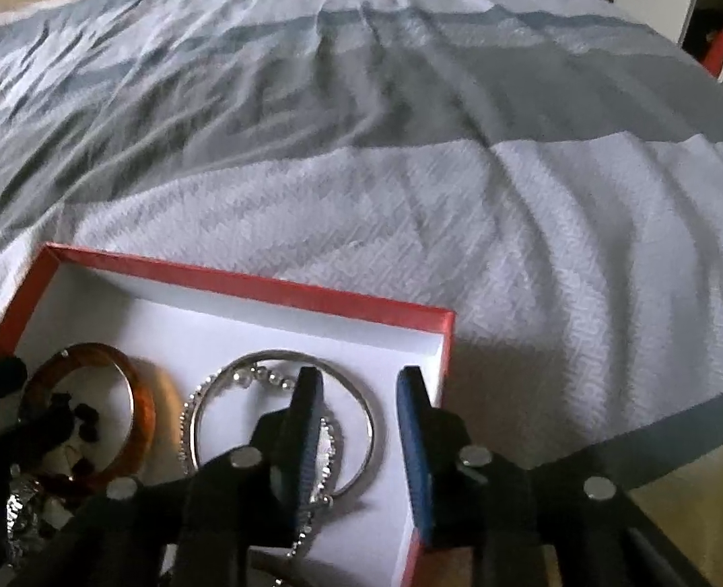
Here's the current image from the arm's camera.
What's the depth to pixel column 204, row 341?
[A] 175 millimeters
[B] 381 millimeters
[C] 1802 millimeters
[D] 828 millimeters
A

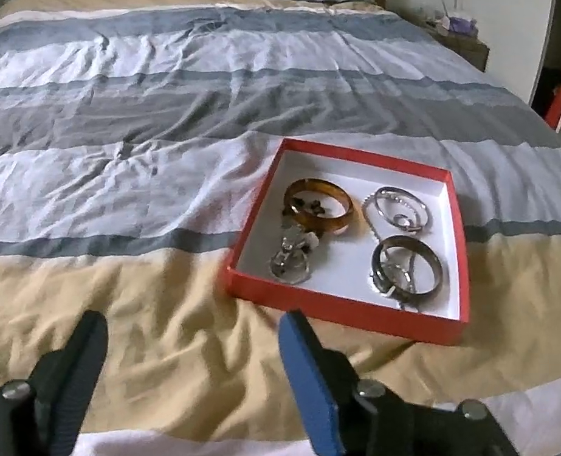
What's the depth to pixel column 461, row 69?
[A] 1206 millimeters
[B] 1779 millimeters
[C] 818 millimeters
C

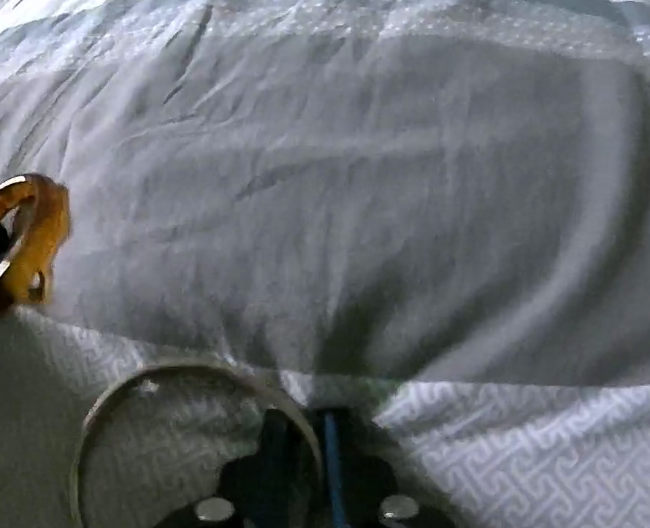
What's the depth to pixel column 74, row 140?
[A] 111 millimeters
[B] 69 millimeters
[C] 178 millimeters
C

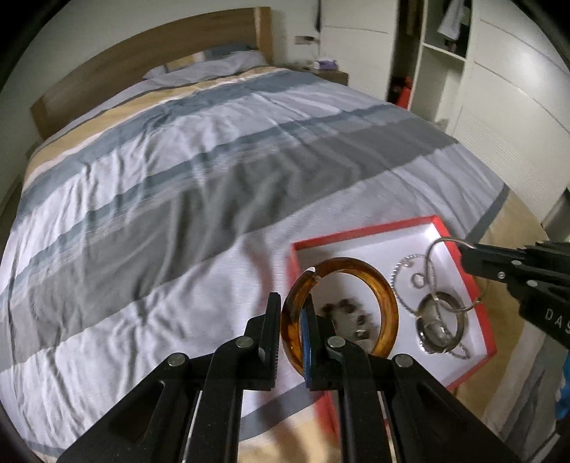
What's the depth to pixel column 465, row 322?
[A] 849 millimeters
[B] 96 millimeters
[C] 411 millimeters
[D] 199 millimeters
D

